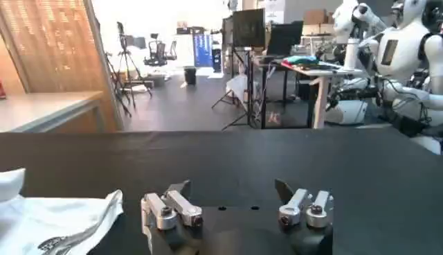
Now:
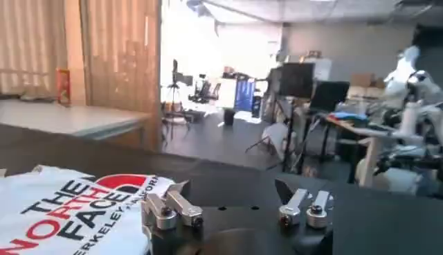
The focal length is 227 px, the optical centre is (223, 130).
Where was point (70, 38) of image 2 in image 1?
out of view
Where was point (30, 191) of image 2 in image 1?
out of view
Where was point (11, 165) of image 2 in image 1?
out of view
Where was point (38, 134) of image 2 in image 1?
out of view
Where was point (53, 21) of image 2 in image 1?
out of view
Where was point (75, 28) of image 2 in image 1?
out of view
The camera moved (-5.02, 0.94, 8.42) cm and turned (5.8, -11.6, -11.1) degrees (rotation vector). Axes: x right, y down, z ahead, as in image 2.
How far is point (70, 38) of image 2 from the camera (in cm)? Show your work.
Match in image 1: out of view, so can't triangulate
Estimated depth: about 155.8 cm
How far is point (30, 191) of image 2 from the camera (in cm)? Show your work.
Match in image 1: out of view, so can't triangulate
Estimated depth: about 34.1 cm
